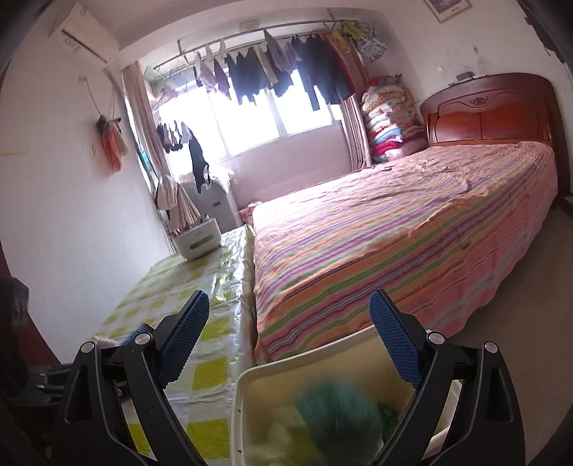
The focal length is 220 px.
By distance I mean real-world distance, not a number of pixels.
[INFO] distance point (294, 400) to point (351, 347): 0.1 m
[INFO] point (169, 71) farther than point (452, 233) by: 1.3 m
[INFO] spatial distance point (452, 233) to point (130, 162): 2.0 m
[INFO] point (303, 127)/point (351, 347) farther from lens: Point (303, 127)
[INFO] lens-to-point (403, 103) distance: 2.0 m
